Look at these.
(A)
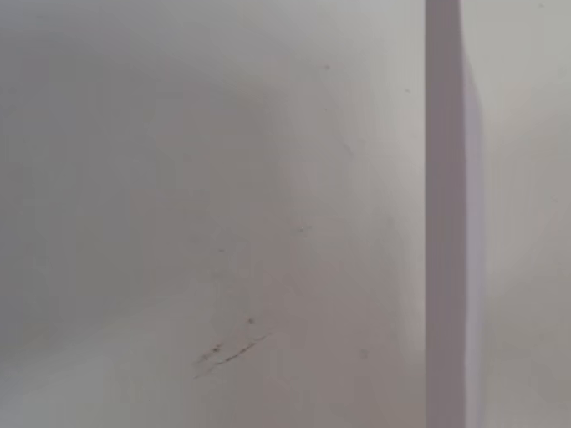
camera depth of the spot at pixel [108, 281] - 22.4 centimeters
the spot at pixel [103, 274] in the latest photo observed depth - 22.4 centimeters
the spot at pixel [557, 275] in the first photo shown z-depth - 27.4 centimeters
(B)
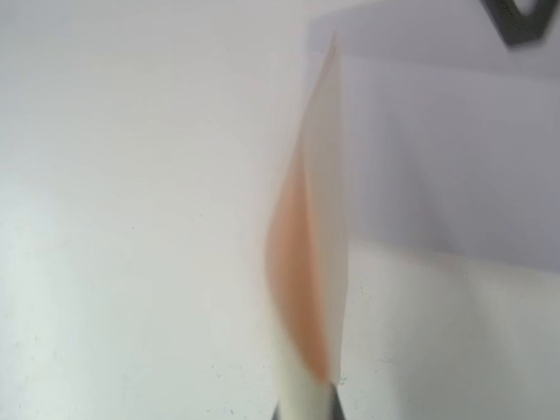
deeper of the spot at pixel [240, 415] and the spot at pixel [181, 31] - the spot at pixel [181, 31]
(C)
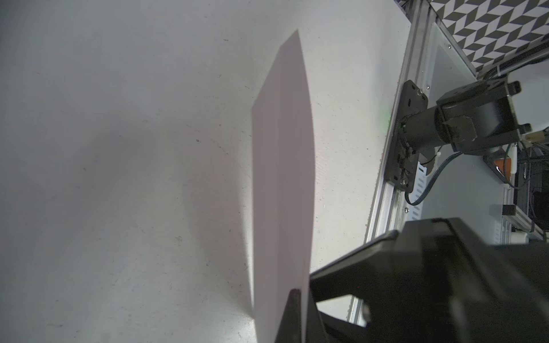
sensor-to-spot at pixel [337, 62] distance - 28.9 centimeters
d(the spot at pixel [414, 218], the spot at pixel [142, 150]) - 41.4 centimeters
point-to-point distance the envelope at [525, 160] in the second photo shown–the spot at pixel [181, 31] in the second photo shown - 30.3 centimeters
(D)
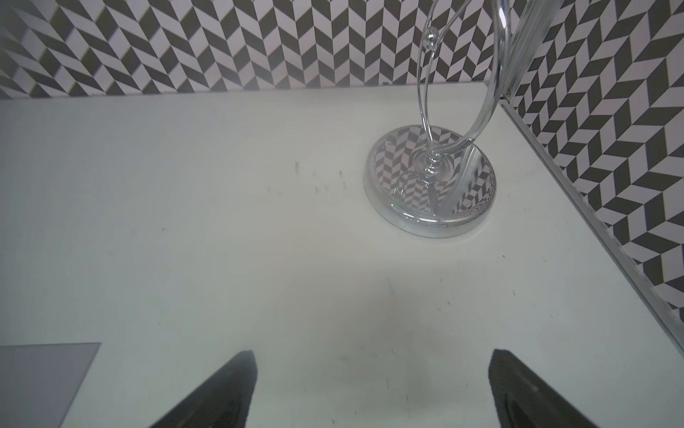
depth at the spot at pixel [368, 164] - 28.8 centimeters
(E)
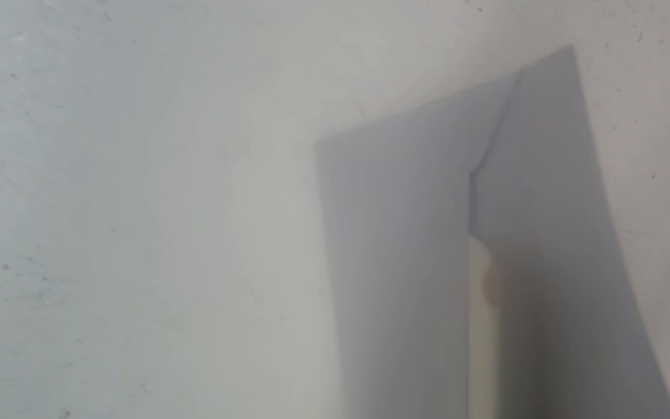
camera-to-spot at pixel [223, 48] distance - 16.6 centimeters
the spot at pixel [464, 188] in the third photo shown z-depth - 43.4 centimeters
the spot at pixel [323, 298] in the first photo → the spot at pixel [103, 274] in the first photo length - 8.6 centimeters
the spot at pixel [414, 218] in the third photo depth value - 34.5 centimeters
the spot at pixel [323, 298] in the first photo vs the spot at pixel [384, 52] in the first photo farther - the spot at pixel [384, 52] in the first photo
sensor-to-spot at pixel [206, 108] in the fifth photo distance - 16.8 centimeters
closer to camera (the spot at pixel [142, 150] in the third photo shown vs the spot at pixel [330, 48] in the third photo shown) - the spot at pixel [142, 150] in the third photo shown
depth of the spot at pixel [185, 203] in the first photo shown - 23.9 centimeters
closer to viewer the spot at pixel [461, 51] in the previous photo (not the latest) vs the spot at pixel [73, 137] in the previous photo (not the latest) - the spot at pixel [73, 137] in the previous photo (not the latest)
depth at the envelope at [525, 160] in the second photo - 36.0 centimeters
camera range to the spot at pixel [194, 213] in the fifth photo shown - 17.2 centimeters
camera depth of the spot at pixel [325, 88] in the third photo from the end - 27.6 centimeters
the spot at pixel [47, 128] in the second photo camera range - 27.8 centimeters
